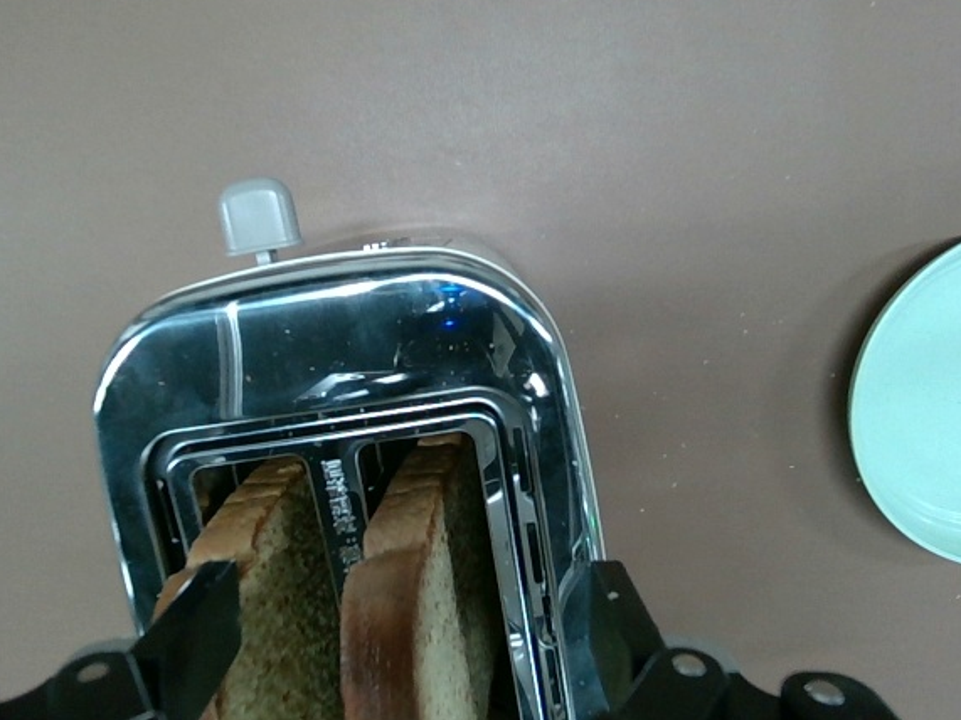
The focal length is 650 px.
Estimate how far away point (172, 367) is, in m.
0.19
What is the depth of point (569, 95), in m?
0.35
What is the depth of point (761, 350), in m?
0.37
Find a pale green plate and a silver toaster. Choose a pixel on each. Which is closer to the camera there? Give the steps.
Pale green plate: pixel (933, 401), depth ≈ 37.0 cm
Silver toaster: pixel (350, 325), depth ≈ 19.0 cm
Depths: 19.0 < 37.0
Closer to the camera: silver toaster
